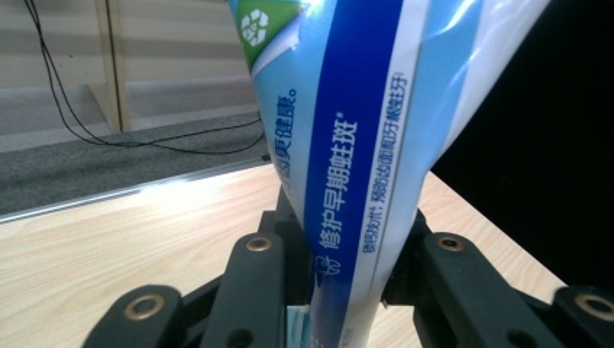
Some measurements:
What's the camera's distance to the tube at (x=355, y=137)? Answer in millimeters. 60
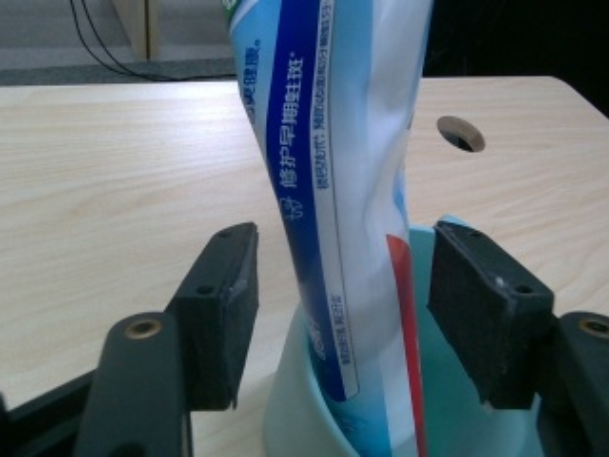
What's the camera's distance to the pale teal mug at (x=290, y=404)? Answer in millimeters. 123
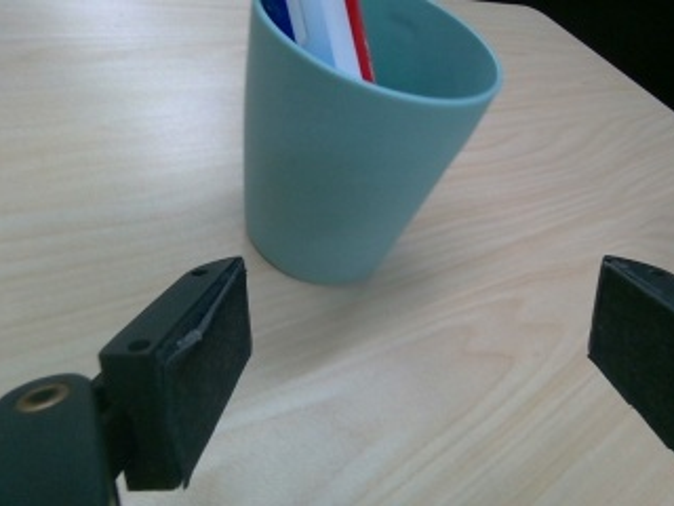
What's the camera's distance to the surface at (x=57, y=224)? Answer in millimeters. 191
